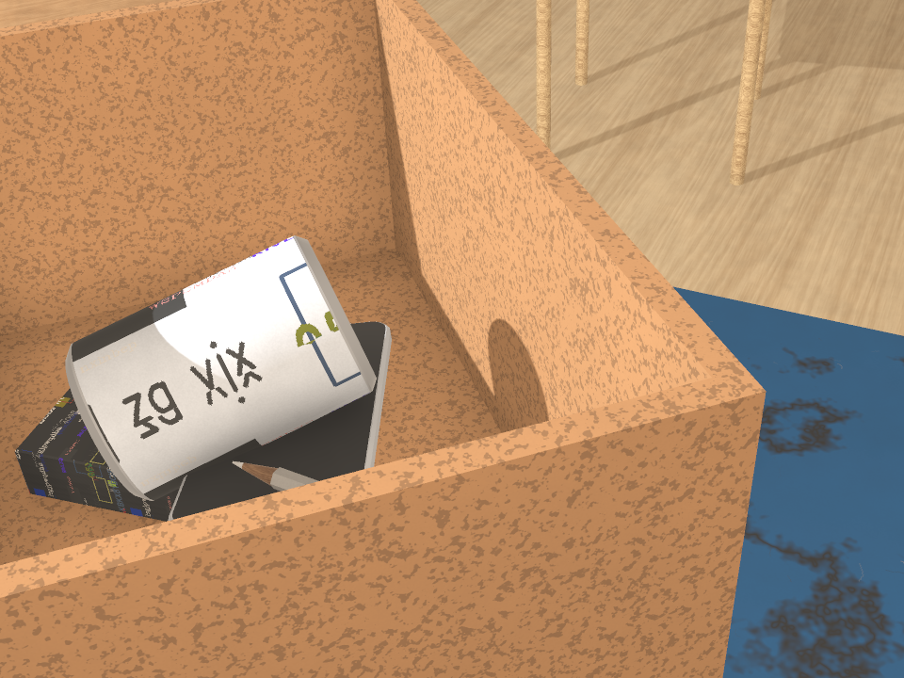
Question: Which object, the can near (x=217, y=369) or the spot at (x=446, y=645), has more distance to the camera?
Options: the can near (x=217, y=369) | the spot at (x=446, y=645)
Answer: the can near (x=217, y=369)

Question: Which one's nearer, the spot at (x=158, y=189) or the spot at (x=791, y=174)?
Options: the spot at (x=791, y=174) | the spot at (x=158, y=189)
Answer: the spot at (x=158, y=189)

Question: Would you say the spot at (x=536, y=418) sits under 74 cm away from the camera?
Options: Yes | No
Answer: Yes

